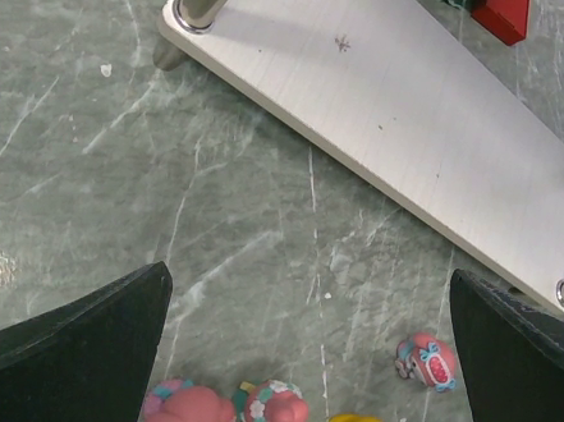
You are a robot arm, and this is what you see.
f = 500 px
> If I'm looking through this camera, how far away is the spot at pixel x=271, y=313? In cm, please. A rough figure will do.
around 42 cm
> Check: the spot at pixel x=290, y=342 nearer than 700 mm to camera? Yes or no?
yes
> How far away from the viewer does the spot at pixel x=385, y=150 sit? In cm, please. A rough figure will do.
around 43 cm
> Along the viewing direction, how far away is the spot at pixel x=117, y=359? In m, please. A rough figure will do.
around 0.12 m
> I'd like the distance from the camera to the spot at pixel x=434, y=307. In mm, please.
around 507 mm
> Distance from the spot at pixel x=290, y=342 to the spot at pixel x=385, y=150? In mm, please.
around 182 mm
